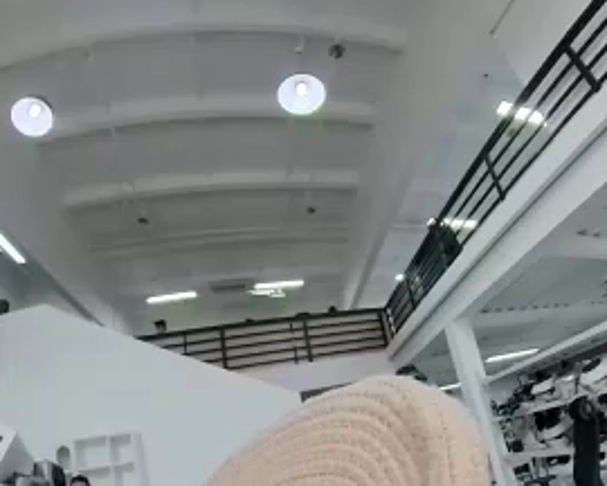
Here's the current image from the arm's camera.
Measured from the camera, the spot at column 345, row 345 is 575 centimeters away.
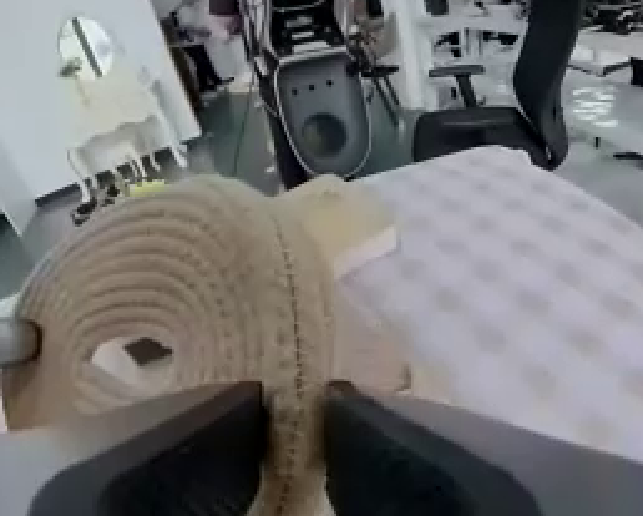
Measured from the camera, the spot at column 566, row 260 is 45 centimeters away.
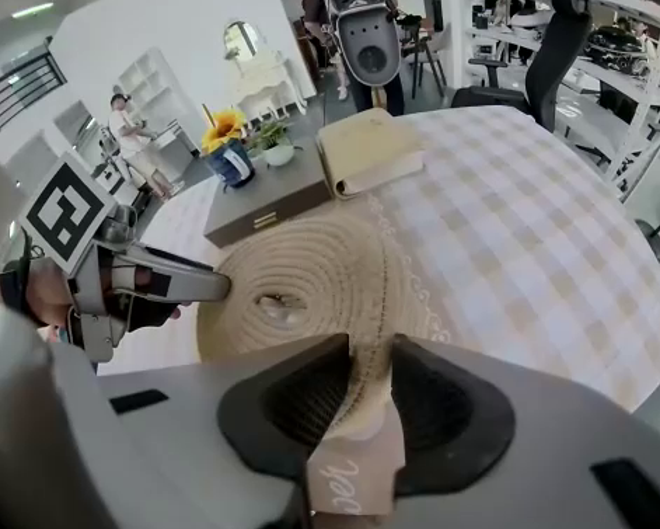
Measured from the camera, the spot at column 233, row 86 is 238 centimeters away.
